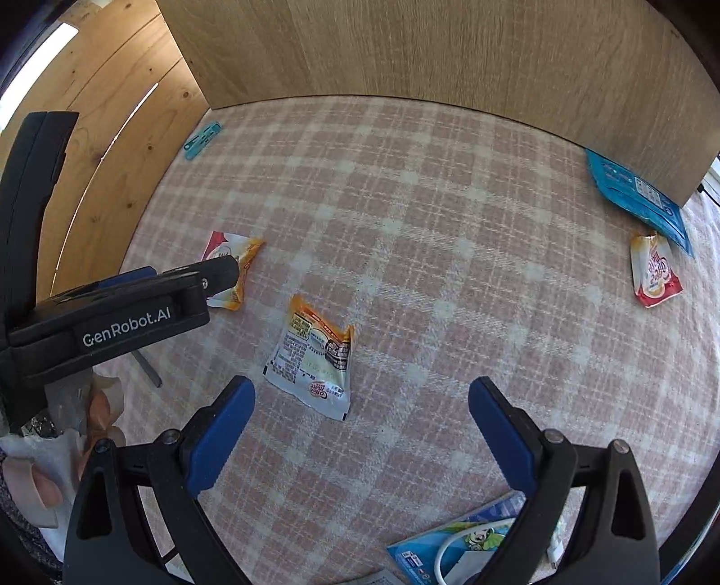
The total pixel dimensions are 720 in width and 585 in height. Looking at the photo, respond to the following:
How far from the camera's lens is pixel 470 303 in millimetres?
152

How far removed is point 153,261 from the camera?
231 millimetres

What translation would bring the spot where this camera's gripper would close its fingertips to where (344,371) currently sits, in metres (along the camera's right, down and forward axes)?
(-0.011, 0.005, 0.033)

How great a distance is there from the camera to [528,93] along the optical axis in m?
0.136

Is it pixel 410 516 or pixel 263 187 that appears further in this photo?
pixel 263 187

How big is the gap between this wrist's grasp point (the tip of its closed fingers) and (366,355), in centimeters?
3.2

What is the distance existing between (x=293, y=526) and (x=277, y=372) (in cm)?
12.0

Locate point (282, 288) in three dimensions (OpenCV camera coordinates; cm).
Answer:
(-5.3, -0.8, 18.3)

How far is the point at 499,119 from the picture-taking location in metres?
0.169

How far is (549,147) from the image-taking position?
15.5 centimetres

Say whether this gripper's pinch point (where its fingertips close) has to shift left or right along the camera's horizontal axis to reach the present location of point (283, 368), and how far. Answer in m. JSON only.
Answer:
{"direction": "left", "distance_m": 0.051}

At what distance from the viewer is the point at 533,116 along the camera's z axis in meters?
0.152

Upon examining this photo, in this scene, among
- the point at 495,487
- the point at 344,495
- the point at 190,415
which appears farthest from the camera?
the point at 190,415

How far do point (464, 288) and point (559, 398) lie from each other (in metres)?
0.092

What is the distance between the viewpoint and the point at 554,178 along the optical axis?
0.151m

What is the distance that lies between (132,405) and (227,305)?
0.185 m

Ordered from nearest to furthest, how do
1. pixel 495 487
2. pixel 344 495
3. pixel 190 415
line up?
pixel 495 487 < pixel 344 495 < pixel 190 415

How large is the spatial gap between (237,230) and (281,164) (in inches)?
2.63

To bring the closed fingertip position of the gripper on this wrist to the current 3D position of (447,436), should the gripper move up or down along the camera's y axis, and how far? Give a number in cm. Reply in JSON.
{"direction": "down", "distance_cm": 4.1}

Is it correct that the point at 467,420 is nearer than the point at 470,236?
Yes

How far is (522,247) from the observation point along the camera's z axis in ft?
0.490

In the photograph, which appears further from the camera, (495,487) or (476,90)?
(476,90)

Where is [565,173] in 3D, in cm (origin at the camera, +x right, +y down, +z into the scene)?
(15.3, -9.5, 14.9)

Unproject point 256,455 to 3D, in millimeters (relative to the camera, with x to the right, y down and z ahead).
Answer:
(-74, 110, 165)

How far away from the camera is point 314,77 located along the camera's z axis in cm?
19.7

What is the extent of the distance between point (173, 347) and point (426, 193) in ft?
0.784

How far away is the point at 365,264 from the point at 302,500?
0.165 metres
